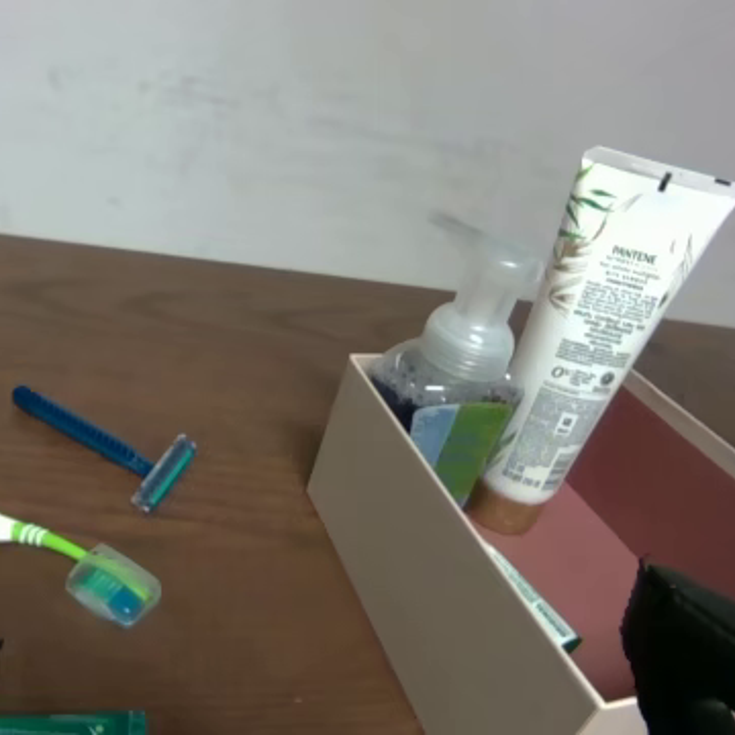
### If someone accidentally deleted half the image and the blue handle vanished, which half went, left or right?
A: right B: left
B: left

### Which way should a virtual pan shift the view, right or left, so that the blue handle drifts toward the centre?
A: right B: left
B: left

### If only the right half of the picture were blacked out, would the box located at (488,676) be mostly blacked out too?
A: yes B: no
A: yes

